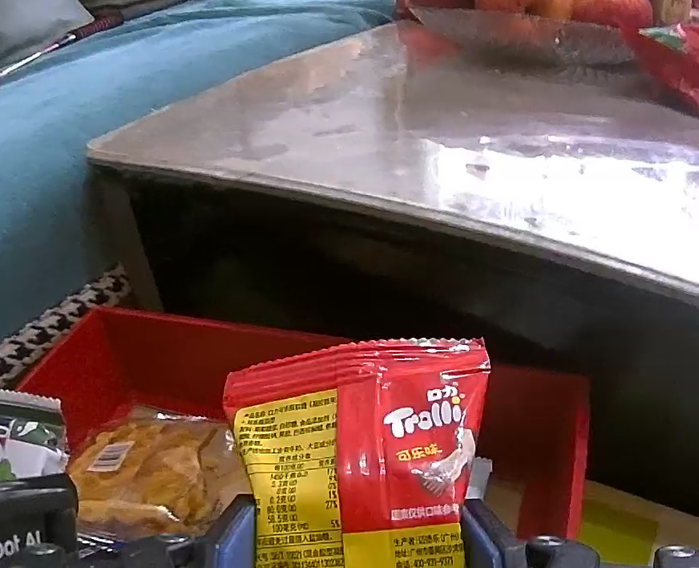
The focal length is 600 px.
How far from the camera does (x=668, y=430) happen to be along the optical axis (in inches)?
9.33

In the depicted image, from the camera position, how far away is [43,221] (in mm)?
329

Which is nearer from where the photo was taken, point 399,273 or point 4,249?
point 399,273

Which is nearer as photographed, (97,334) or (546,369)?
(546,369)

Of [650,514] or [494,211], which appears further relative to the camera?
[650,514]

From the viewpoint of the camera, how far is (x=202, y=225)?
1.126ft

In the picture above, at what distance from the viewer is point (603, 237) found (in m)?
0.213

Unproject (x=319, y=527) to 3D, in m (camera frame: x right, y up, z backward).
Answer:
(-0.007, -0.053, -0.122)

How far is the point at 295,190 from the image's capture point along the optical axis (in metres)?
0.262

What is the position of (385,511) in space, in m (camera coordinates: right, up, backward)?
(0.008, -0.048, -0.120)

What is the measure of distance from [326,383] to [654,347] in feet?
0.486

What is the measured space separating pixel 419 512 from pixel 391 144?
0.216 m

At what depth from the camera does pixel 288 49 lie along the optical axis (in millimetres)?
535

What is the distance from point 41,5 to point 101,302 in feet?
2.421

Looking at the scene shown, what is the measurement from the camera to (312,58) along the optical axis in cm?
48.2

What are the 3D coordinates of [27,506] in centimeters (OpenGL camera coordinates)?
(-7.7, -5.0, -11.9)

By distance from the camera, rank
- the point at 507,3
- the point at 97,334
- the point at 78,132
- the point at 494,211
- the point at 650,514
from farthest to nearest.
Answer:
the point at 507,3
the point at 78,132
the point at 97,334
the point at 650,514
the point at 494,211

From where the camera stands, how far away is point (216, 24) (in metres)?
0.646

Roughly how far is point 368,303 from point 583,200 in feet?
0.396

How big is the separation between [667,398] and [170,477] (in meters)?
0.233

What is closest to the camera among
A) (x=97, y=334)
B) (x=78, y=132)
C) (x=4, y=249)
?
(x=4, y=249)

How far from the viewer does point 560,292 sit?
0.229m
